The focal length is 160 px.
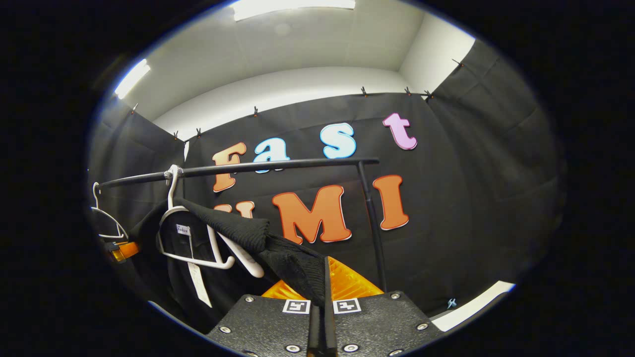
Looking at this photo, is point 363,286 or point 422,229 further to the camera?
point 422,229

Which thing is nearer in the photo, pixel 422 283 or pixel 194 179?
pixel 422 283

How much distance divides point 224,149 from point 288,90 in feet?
4.10

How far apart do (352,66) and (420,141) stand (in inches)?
83.50

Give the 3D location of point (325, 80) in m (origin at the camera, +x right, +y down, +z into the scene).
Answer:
(0.091, -1.564, 1.718)

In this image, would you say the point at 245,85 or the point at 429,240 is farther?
the point at 245,85

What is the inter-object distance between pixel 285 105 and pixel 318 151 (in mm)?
574

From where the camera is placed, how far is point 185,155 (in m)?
1.05

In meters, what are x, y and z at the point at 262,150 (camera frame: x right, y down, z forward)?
(-0.362, -0.230, 0.953)

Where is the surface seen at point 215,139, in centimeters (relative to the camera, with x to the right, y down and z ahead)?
(-85.8, -40.4, 106.5)

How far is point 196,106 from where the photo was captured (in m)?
1.56

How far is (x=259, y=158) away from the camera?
3.069 ft

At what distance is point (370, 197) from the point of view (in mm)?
359

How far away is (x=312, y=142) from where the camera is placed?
0.92 metres

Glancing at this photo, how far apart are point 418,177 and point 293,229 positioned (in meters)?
0.76

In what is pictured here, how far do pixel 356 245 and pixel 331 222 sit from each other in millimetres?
188

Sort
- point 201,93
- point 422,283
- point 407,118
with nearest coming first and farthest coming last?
1. point 422,283
2. point 407,118
3. point 201,93

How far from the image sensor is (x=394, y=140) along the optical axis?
851 millimetres

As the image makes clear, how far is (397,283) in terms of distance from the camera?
2.084 ft

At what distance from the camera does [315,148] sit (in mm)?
898

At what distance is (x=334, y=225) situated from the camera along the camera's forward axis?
2.480 ft

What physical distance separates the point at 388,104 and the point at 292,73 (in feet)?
5.46

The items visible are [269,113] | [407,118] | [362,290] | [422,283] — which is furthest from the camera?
[269,113]
